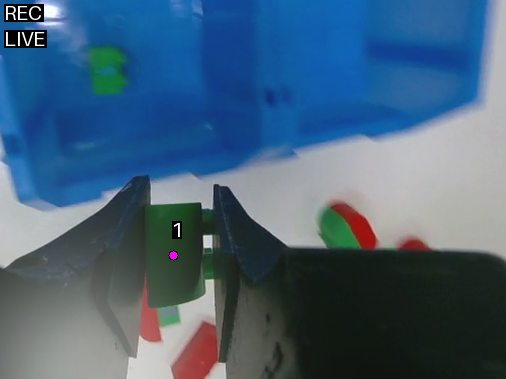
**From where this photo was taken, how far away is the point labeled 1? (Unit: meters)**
0.128

